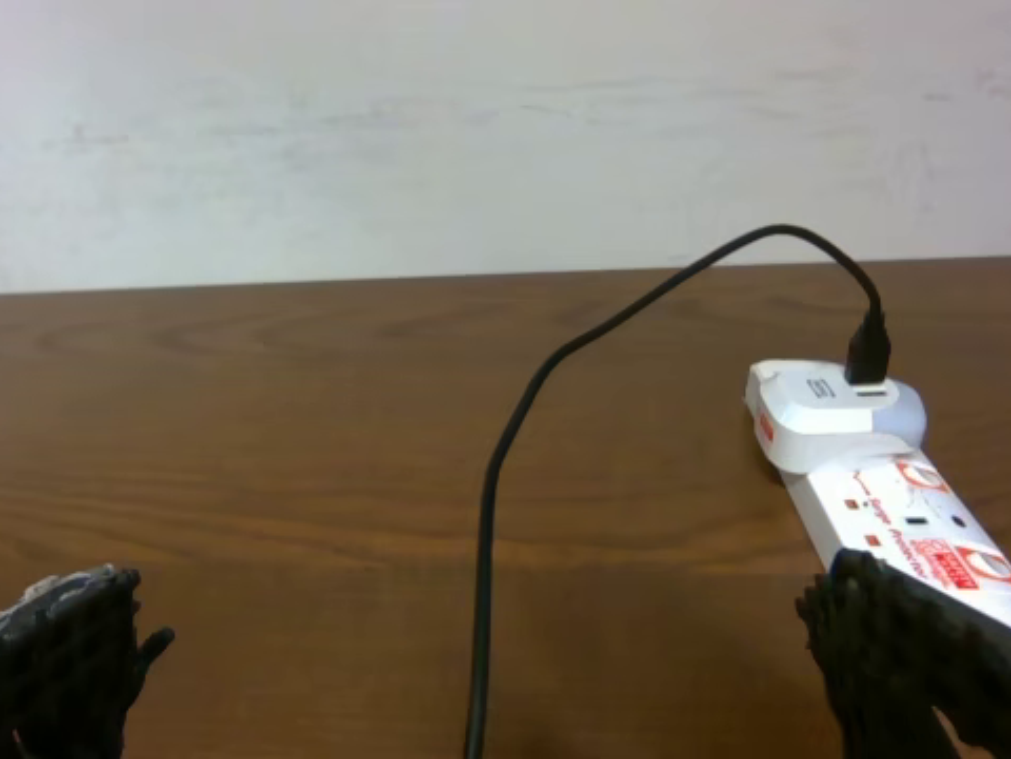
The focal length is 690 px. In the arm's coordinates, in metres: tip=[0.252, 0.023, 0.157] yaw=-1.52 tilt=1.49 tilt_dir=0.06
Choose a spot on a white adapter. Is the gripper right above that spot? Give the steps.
White adapter: pixel (837, 431)
Going straight down, the gripper lands: below the image
Offset right in the image ≈ 0.161 m
Offset up in the image ≈ 0.196 m
Image right, in the arm's axes = (cos(yaw), sin(yaw)) = (cos(-1.52), sin(-1.52)) = (0.051, -0.999)
Image up, in the arm's axes = (-sin(yaw), cos(yaw)) = (0.999, 0.051)
Move = offset right × image right + offset up × image up = 0.161 × (0.051, -0.999) + 0.196 × (0.999, 0.051) = (0.204, -0.151) m
New position = tip + move = (0.252, 0.023) + (0.204, -0.151) = (0.456, -0.128) m
Distance to move = √(0.204² + (-0.151)²) = 0.254 m
Lined up (within 0.02 m)? 0.254 ≥ 0.02, so no
